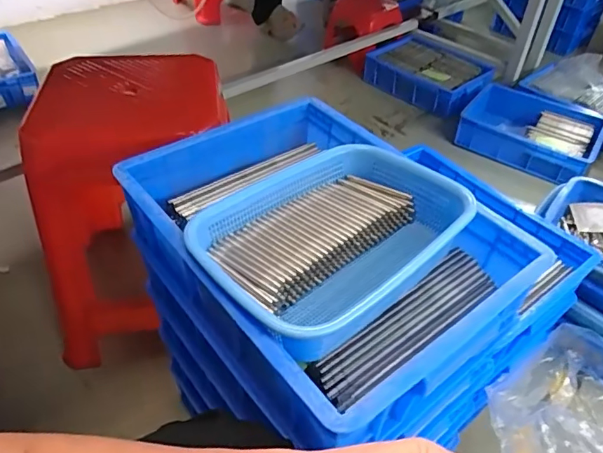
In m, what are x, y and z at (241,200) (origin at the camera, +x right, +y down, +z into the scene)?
(-0.065, -0.028, 0.529)

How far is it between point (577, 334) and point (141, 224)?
790mm

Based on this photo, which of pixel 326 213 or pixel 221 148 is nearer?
pixel 326 213

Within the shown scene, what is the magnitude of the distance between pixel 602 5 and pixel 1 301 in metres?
2.413

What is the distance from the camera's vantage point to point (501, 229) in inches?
20.30

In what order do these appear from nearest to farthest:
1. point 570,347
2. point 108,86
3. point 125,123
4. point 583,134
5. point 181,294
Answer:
point 181,294 → point 125,123 → point 108,86 → point 570,347 → point 583,134

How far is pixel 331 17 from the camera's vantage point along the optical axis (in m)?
1.926

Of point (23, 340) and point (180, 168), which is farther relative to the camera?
point (23, 340)

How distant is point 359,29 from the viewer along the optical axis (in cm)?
201.3

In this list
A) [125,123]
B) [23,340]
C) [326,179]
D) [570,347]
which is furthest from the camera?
[23,340]

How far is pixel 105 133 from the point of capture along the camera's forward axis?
2.278 ft

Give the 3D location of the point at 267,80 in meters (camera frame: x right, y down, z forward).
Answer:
(-0.106, -0.454, 1.514)

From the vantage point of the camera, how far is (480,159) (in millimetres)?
1494

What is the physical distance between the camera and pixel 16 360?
42.59 inches

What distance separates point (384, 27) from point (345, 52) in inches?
7.49

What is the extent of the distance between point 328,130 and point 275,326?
1.200ft

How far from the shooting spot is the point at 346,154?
61.1 centimetres

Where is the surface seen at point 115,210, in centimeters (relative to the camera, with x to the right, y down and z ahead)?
(-42.1, -3.5, 111.5)

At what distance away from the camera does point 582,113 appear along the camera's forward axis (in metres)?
1.514

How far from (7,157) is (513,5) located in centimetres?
215.7

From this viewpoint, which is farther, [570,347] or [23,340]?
[23,340]

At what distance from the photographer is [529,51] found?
5.614 ft

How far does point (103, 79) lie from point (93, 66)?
1.13 inches
